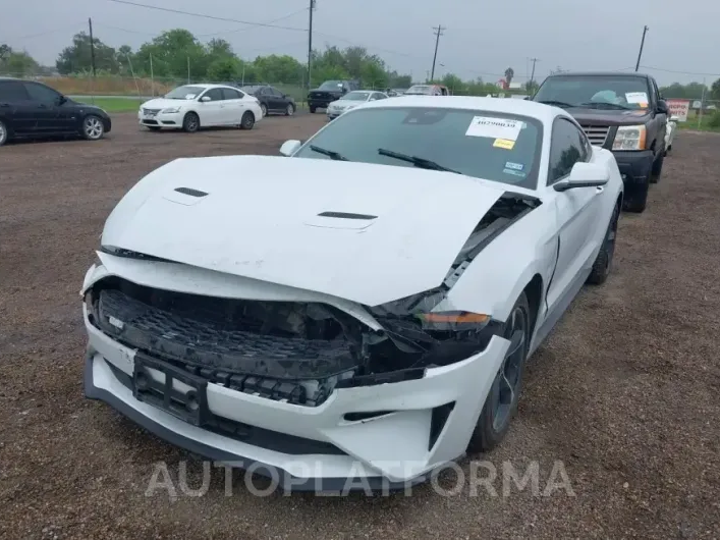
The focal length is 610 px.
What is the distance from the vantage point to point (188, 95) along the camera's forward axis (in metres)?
18.4

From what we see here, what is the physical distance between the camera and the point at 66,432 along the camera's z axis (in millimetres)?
2876

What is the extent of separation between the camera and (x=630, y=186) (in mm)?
7985

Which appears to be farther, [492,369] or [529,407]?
[529,407]

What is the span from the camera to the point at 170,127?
1818cm

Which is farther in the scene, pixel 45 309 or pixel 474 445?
pixel 45 309

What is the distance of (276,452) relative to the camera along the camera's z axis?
229 centimetres

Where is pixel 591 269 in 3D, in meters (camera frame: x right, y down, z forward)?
(1.81, 0.00, 4.80)

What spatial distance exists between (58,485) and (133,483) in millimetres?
298

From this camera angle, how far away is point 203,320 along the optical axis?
2.56 meters

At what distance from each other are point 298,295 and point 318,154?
1.92 m

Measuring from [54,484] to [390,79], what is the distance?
81404 mm

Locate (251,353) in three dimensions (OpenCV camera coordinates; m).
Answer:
(-0.40, 0.30, 2.25)

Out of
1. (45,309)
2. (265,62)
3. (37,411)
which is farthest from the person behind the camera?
(265,62)

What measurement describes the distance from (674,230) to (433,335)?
255 inches

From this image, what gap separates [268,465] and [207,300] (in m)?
0.79

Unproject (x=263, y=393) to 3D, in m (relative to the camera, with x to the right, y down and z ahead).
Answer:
(-0.35, 0.45, 2.21)

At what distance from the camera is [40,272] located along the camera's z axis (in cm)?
512

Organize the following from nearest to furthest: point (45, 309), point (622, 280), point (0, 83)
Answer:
point (45, 309) < point (622, 280) < point (0, 83)

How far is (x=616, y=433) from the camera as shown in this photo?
3.08 meters

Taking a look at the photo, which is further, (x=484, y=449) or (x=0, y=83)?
(x=0, y=83)

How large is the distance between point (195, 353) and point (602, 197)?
3.36m

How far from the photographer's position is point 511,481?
2.67 metres
